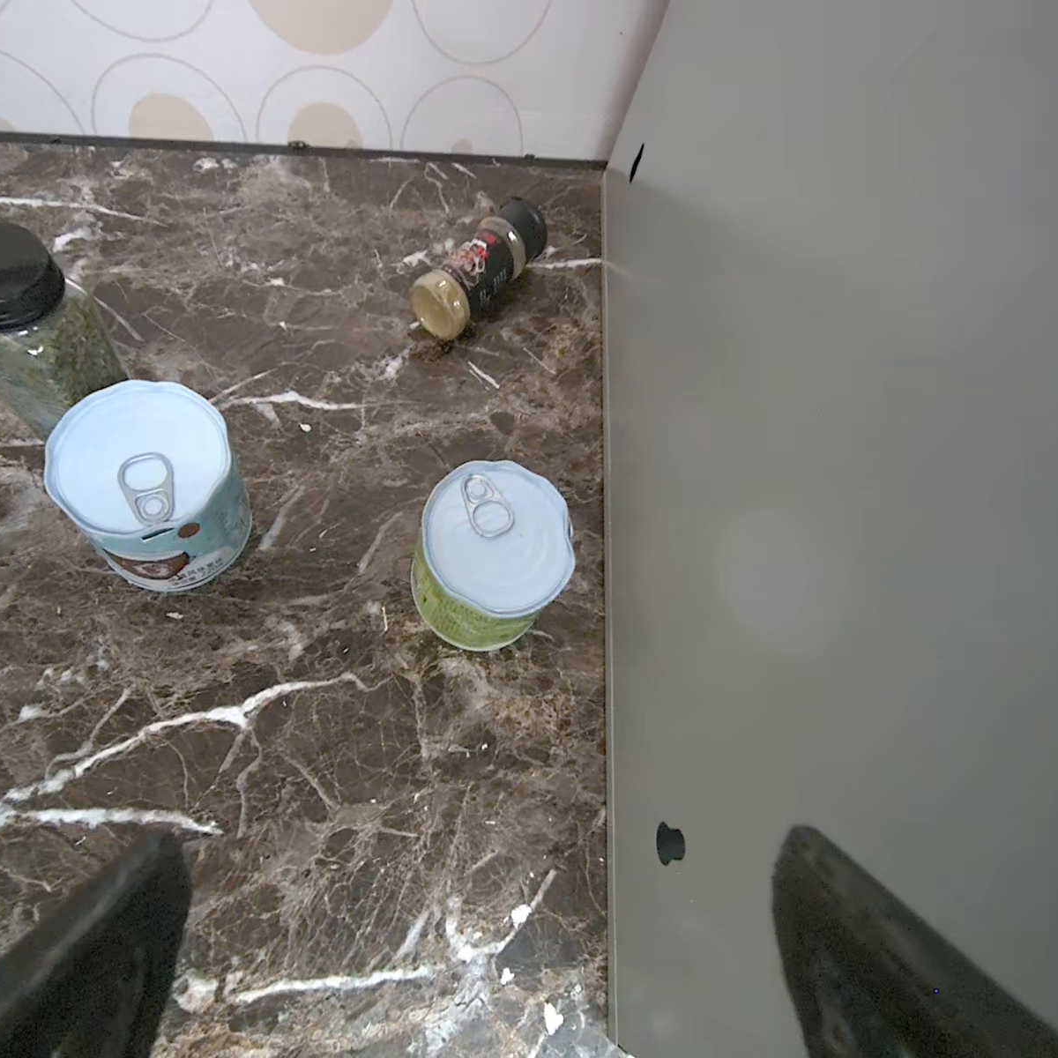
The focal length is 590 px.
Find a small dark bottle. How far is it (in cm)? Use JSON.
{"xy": [464, 284], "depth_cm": 36.9}
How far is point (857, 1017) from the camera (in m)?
0.077
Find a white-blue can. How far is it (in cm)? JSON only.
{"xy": [141, 465], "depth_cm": 26.0}
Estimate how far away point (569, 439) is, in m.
0.382
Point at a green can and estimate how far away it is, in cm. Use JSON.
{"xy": [494, 548], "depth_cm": 27.5}
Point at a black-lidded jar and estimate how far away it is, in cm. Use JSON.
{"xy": [29, 332], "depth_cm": 24.3}
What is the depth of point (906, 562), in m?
0.142
